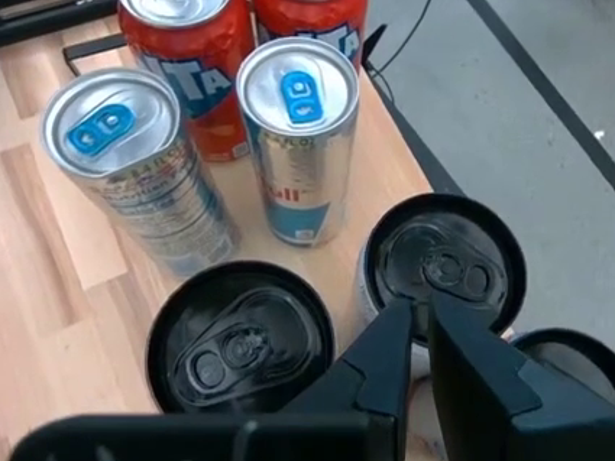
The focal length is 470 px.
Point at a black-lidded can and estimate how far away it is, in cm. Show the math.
Pixel: (242, 330)
Edge pixels: (149, 337), (333, 337)
Apparent size = 333 − 149 = 184 px
Physical size ≈ 5.3 cm
Depth = focal length × physical size ÷ apparent size = 470 × 5.3 ÷ 184 = 13.5 cm
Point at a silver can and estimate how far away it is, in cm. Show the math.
Pixel: (116, 142)
Edge pixels: (89, 197), (196, 149)
Apparent size = √((196 − 89)² + (197 − 149)²) = 117 px
Physical size ≈ 4.4 cm
Depth = focal length × physical size ÷ apparent size = 470 × 4.4 ÷ 117 = 17.7 cm
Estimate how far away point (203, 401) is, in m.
0.133
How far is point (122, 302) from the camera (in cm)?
42.9
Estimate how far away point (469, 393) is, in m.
0.080
